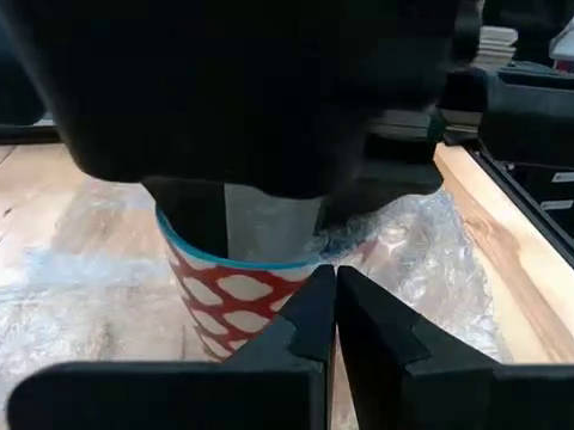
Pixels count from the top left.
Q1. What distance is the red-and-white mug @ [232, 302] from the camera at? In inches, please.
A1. The camera is 5.8 inches from the red-and-white mug @ [232, 302].

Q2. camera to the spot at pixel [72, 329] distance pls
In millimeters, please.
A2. Roughly 218 millimeters.

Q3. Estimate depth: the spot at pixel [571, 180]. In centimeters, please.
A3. Roughly 42.6 centimeters.

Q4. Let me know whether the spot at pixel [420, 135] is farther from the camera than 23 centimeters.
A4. No.

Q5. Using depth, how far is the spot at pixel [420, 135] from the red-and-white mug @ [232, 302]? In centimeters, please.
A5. Around 9.1 centimeters.

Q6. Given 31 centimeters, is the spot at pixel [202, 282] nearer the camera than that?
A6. Yes.

